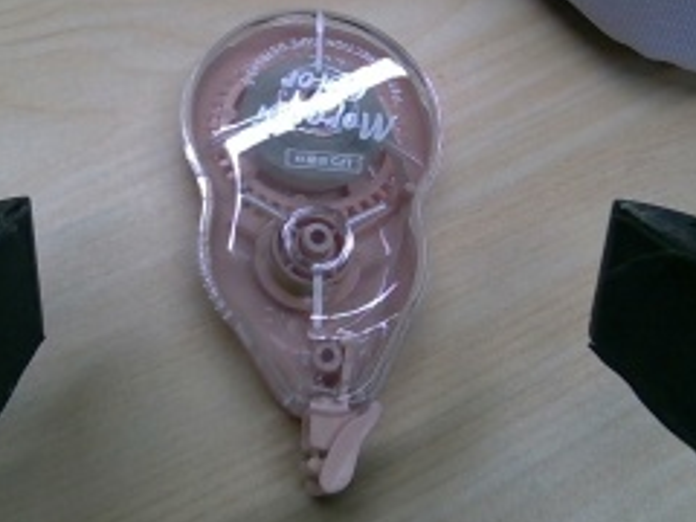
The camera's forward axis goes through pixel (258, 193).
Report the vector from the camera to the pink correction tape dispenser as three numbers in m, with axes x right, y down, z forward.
[0.010, -0.019, 0.127]
